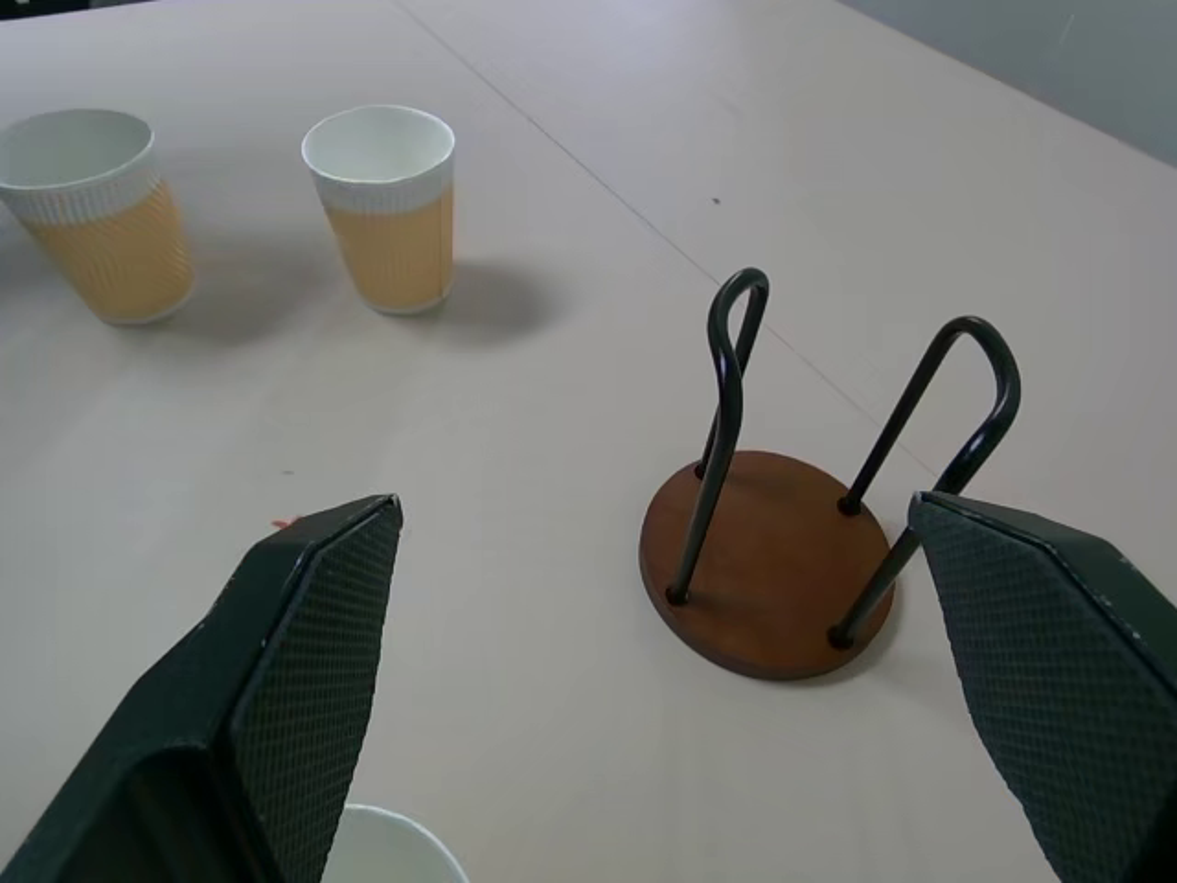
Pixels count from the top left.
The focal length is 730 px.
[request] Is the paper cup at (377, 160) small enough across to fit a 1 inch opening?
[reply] No
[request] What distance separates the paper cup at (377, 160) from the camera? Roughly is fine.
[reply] 37 centimetres
